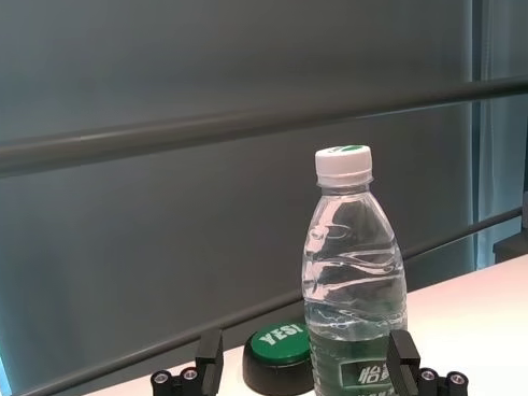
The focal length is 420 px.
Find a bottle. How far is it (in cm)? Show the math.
Location: (357, 294)
Endpoints: (302, 286), (405, 282)
Size in the image = √((405 - 302)² + (286 - 282)²) = 103 px
True size ≈ 6.1 cm
Depth = focal length × true size / size in the image = 420 × 6.1 / 103 = 24.9 cm
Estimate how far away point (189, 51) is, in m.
0.827
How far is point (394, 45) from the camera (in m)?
1.066
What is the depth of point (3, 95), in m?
0.698
